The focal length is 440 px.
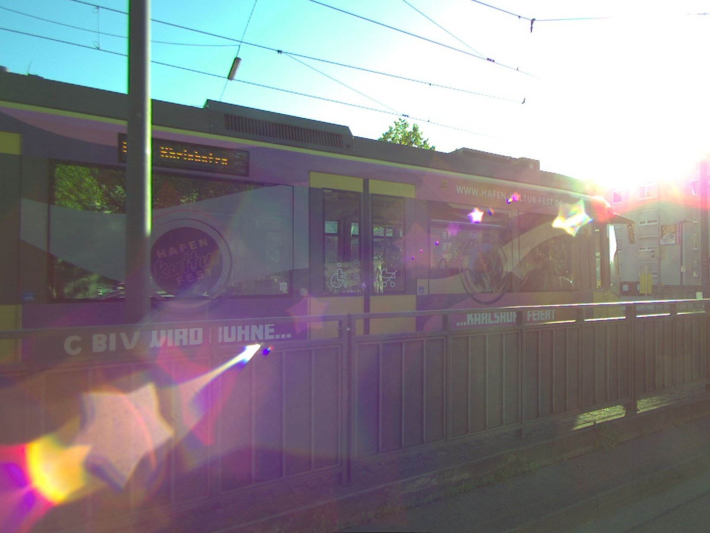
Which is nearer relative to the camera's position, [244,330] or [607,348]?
[607,348]

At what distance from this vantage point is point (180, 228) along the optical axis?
4573mm

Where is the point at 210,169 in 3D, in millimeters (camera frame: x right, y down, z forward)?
(-1528, -993, 4775)

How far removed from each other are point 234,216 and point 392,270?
209 cm

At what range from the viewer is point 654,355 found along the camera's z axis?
400 centimetres

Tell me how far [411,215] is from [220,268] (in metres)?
2.58

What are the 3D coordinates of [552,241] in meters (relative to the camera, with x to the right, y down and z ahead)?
(4.49, -0.54, 9.64)

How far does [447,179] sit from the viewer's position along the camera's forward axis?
6.25m

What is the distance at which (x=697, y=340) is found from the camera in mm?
4417

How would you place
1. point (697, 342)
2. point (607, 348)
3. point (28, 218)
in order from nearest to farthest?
point (607, 348), point (28, 218), point (697, 342)

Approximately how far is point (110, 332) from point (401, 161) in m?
4.00

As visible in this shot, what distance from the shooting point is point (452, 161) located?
6490 mm

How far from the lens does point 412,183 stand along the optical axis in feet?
19.5

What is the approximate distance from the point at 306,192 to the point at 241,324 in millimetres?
1638

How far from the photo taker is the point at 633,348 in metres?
3.83

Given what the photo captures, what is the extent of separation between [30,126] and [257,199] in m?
2.05

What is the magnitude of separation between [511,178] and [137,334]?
5879 millimetres

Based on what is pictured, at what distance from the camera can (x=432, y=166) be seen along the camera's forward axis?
6.32m

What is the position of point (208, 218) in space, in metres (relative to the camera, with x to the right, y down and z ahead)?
(-1.54, -0.48, 4.75)

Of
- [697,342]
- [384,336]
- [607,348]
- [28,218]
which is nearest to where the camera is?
[607,348]

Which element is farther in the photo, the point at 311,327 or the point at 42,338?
the point at 311,327

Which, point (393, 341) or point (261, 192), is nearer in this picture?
point (261, 192)

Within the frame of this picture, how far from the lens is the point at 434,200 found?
611 centimetres
